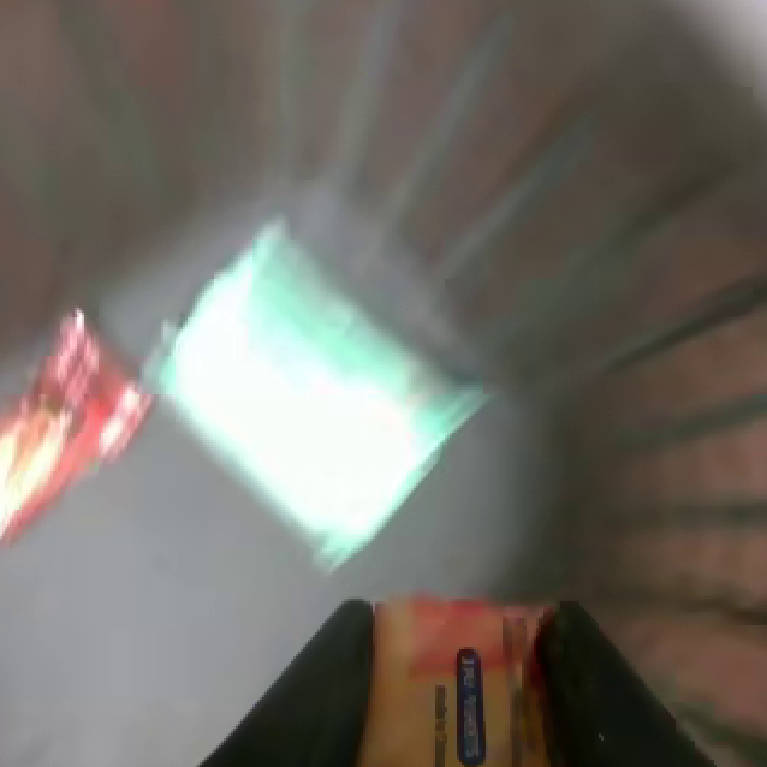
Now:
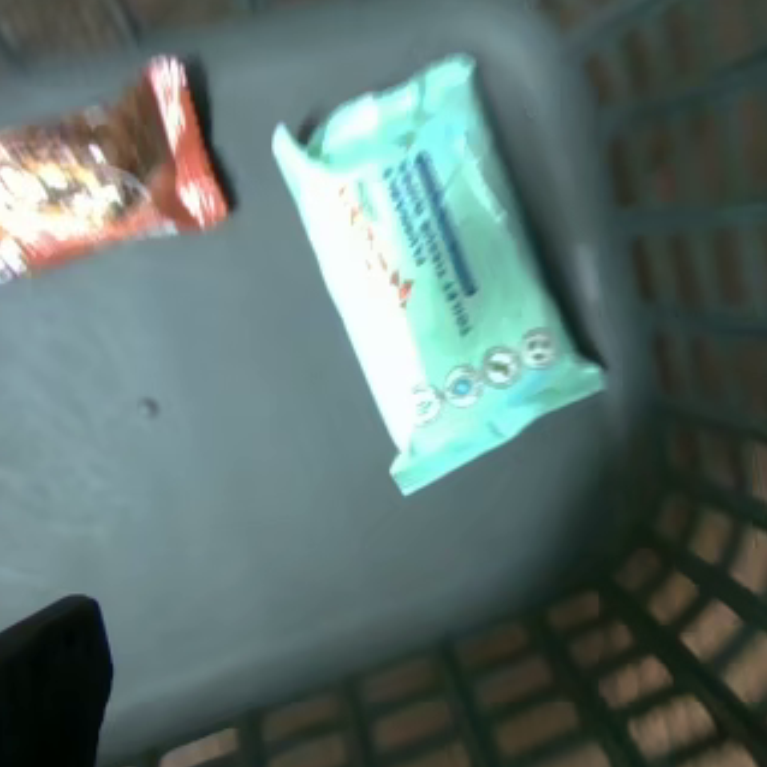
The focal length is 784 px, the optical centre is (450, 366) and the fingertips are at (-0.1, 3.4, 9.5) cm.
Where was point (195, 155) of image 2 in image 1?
[112, 379]
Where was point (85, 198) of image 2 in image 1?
[46, 436]
